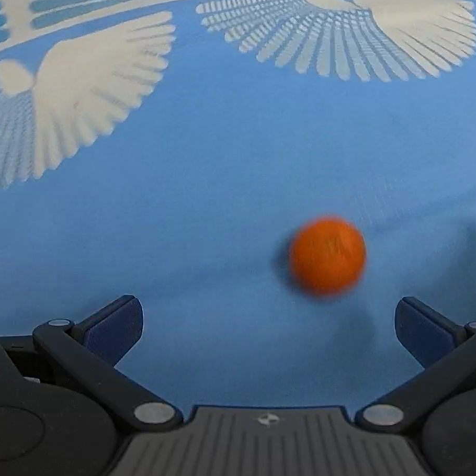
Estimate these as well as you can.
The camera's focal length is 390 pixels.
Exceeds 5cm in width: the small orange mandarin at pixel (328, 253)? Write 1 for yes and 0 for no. 0
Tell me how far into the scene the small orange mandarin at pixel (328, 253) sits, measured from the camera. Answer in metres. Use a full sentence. The estimated depth of the small orange mandarin at pixel (328, 253) from the camera is 0.171m.
